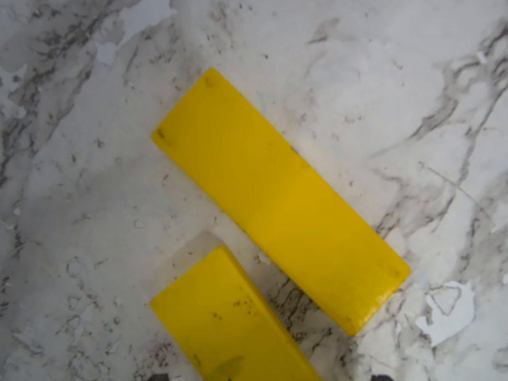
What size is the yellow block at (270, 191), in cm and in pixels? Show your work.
Physical span ~ 9.0 cm
Endpoints: (180, 101), (382, 303)
Apparent span = sqrt((382 - 180)**2 + (303 - 101)**2) = 286 px
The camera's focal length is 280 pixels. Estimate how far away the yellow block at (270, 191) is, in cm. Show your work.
Distance = focal length * physical span / apparent span = 280 * 9.0 / 286 = 8.8 cm
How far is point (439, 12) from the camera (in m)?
0.108
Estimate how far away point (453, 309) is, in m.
0.112
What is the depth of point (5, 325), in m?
0.107
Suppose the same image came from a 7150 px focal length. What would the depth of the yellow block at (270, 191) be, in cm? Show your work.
Distance = focal length * physical span / apparent span = 7150 * 9.0 / 286 = 225.0 cm
